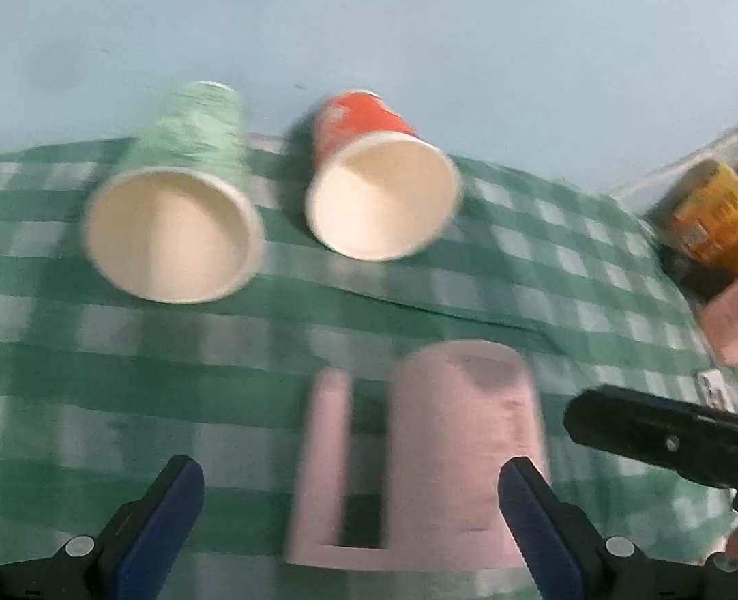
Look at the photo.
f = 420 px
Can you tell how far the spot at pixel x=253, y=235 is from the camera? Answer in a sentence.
Seen from the camera, the spot at pixel x=253, y=235 lies at a depth of 18.4 centimeters.

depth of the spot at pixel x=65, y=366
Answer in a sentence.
In camera coordinates, the spot at pixel x=65, y=366 has a depth of 16.8 centimeters.

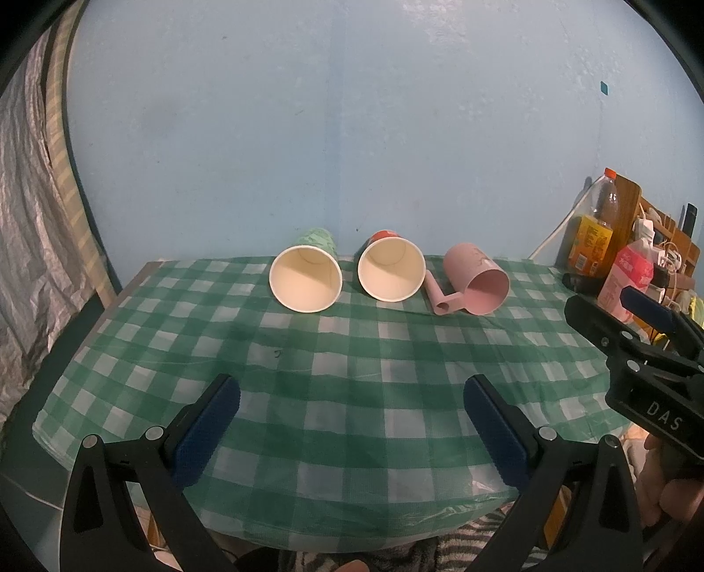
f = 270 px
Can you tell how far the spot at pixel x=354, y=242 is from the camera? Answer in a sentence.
Seen from the camera, the spot at pixel x=354, y=242 lies at a depth of 45.0 centimeters.

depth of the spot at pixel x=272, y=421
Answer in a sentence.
In camera coordinates, the spot at pixel x=272, y=421 has a depth of 20.6 centimeters.

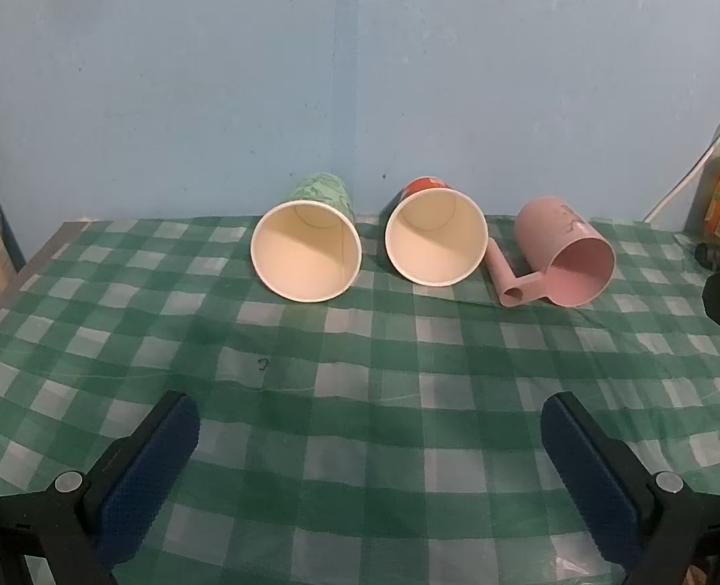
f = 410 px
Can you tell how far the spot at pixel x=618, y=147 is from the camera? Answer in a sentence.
Seen from the camera, the spot at pixel x=618, y=147 lies at a depth of 41.3 centimeters.

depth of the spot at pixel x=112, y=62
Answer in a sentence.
In camera coordinates, the spot at pixel x=112, y=62 has a depth of 33.1 centimeters.

